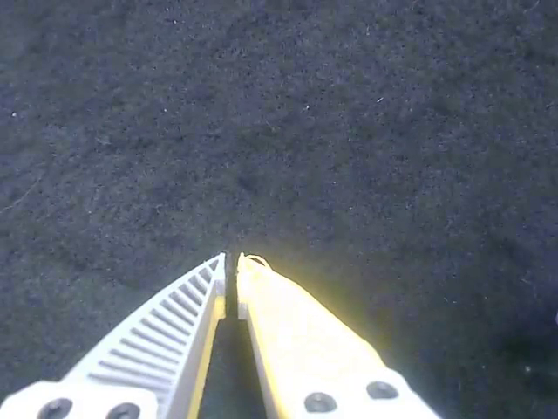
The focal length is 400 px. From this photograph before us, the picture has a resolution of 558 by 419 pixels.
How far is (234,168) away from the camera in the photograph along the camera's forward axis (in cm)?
14.6

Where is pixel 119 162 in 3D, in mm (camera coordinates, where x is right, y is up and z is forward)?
(-56, 15, 147)

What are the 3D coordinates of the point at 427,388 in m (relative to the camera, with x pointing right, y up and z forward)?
(0.053, -0.062, 0.135)

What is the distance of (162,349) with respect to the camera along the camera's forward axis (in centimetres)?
8.7

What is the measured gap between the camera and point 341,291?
140 millimetres

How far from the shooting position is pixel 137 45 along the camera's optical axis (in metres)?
0.153

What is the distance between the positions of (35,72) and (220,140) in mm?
77

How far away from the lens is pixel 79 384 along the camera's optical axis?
7.5 centimetres

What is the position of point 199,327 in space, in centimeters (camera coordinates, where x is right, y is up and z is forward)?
(-1.7, -3.0, 9.5)

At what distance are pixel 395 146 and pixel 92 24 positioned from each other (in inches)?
4.93

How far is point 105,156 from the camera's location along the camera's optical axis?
148mm

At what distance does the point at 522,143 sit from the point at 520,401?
0.090m

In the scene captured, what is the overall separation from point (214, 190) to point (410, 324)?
0.274 feet

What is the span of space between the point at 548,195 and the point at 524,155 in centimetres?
1.6

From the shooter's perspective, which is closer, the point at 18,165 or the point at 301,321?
the point at 301,321

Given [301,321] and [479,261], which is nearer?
[301,321]

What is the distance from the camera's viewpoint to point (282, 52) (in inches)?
5.96

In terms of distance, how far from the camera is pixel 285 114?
14.8cm

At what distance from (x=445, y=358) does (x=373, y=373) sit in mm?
72

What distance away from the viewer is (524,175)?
14.3 centimetres
